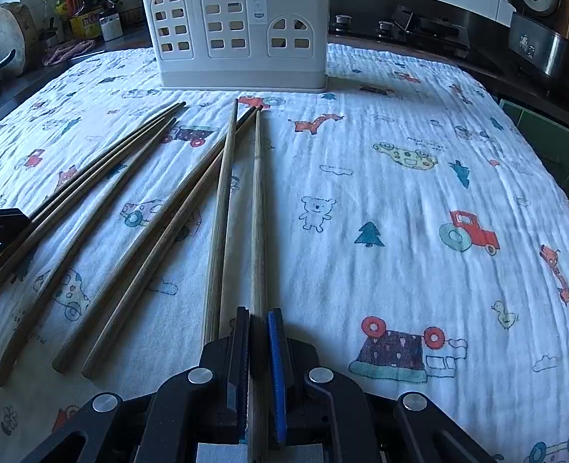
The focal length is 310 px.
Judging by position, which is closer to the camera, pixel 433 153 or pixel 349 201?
pixel 349 201

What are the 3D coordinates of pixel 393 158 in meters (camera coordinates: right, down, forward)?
(0.080, -0.053, 0.211)

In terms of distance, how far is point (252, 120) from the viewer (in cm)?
24.1

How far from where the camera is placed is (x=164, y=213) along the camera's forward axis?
0.165 metres

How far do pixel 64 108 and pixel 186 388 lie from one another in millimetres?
412

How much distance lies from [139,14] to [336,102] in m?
0.999

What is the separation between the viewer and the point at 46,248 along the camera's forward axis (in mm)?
152

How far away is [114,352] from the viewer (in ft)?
0.372

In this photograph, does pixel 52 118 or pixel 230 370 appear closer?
pixel 230 370

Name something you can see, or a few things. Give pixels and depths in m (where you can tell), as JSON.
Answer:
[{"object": "wooden block", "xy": [2, 32]}, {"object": "chopstick", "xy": [258, 226], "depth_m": 0.159}]

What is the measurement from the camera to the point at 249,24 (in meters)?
0.241

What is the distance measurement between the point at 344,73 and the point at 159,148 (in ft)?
0.809

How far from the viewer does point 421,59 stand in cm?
41.8

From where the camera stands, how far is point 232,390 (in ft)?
0.227

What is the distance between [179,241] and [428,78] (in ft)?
1.303

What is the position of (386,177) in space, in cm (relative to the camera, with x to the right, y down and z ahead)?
(6.9, -3.6, 19.6)

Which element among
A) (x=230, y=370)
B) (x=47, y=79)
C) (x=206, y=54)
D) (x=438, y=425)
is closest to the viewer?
(x=438, y=425)

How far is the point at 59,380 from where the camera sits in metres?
0.099
